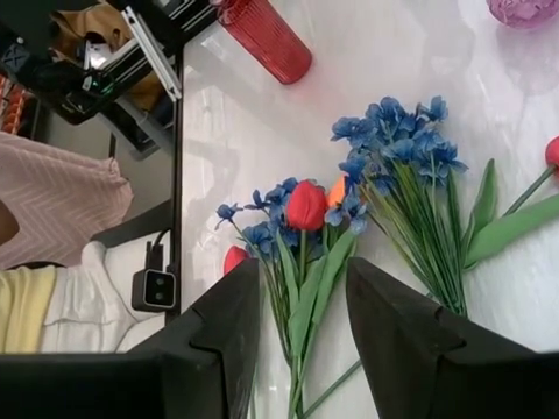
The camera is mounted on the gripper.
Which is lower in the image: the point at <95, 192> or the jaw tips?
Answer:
The jaw tips are lower in the image.
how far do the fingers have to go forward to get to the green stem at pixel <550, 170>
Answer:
Roughly 16.6 centimeters.
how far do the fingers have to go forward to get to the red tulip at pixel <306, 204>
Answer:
Roughly 22.8 centimeters.
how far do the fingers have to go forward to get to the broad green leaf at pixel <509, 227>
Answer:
Roughly 15.2 centimeters.
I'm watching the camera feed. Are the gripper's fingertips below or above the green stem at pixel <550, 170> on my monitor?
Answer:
The gripper's fingertips appear below the green stem at pixel <550, 170> in the photo.
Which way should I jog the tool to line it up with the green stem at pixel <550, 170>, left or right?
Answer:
Looks like right.
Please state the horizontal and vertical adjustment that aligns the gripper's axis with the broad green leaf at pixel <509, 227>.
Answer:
It's 16.4 centimeters to the right and 5.0 centimeters down in the gripper's frame.
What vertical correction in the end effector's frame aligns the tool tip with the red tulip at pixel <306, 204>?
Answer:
The gripper's vertical error to the red tulip at pixel <306, 204>, expressed in its own frame, is 5.9 centimeters down.
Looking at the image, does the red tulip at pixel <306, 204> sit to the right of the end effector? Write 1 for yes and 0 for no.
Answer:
1
